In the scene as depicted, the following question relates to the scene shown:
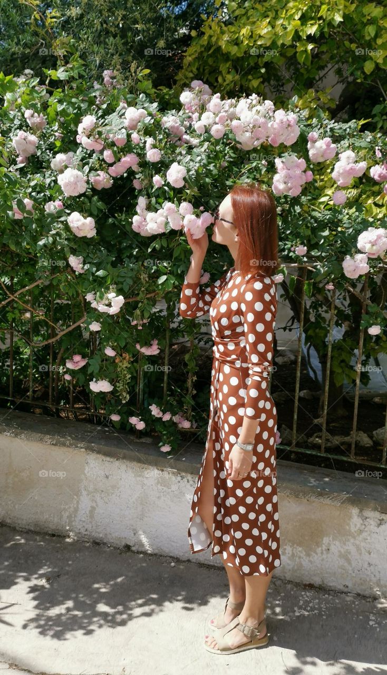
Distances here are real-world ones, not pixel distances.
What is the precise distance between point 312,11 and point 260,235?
2.14m

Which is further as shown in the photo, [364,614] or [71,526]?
[71,526]

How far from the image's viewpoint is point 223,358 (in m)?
2.67

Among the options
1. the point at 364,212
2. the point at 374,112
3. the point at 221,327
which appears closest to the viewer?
the point at 221,327

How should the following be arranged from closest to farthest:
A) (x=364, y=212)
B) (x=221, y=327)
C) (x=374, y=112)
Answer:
(x=221, y=327)
(x=364, y=212)
(x=374, y=112)

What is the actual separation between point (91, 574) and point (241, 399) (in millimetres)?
1394

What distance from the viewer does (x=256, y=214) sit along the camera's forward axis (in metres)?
2.50

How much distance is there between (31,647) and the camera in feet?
9.08

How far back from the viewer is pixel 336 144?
10.5 ft

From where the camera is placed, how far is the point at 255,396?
8.06 feet

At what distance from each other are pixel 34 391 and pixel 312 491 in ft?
6.64

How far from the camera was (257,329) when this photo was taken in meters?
2.45

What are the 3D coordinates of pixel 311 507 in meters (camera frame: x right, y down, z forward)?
(0.57, 0.82, 3.18)

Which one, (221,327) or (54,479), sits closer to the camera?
(221,327)

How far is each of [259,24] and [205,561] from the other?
3.22 metres

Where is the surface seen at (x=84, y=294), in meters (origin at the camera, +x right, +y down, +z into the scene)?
(-0.54, -0.21, 3.24)

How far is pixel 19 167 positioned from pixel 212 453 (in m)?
1.67

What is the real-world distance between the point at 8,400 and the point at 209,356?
140 centimetres

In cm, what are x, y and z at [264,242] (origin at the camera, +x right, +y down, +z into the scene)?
(28, -37, 253)

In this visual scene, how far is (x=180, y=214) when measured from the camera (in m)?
2.73

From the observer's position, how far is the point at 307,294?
3330 millimetres

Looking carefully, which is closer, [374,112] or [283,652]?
[283,652]

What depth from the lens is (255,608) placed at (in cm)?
279
